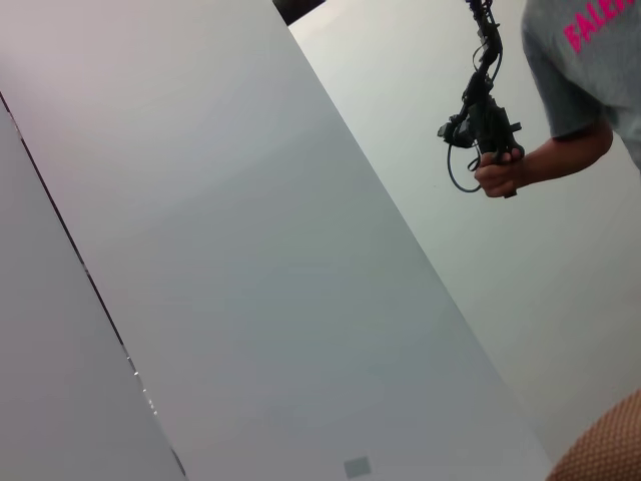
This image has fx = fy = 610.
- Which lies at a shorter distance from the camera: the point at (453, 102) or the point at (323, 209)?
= point at (323, 209)
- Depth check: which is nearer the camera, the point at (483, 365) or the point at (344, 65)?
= point at (483, 365)
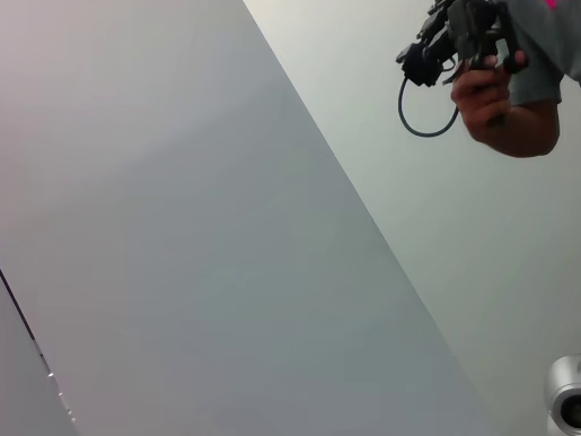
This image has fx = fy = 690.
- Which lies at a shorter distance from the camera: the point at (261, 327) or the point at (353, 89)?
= point at (261, 327)
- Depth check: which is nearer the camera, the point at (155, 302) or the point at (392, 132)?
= point at (155, 302)
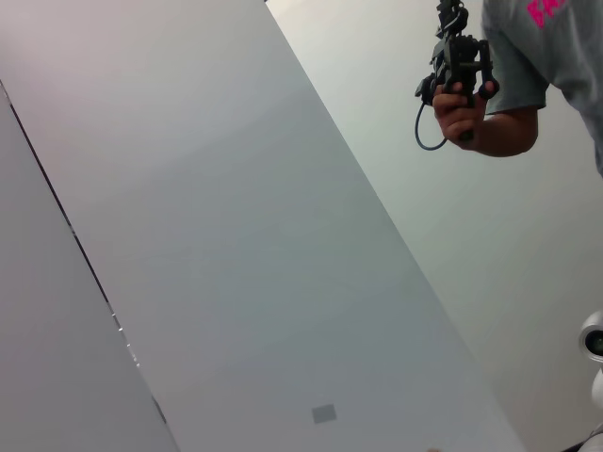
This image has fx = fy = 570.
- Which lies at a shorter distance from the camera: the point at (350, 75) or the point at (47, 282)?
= point at (47, 282)
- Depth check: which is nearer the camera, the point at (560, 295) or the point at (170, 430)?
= point at (170, 430)
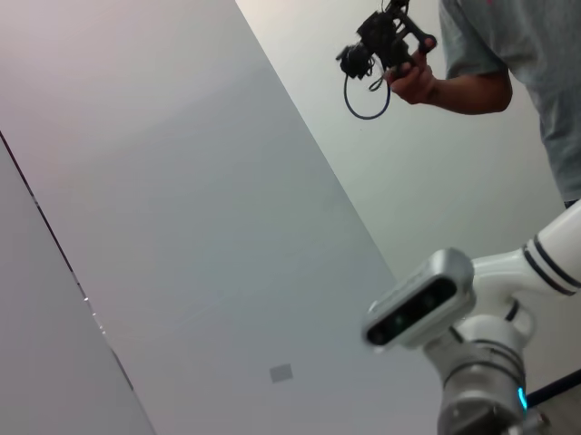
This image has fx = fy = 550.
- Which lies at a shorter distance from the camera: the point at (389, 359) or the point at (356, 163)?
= point at (389, 359)
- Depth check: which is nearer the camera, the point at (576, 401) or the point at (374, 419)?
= point at (374, 419)
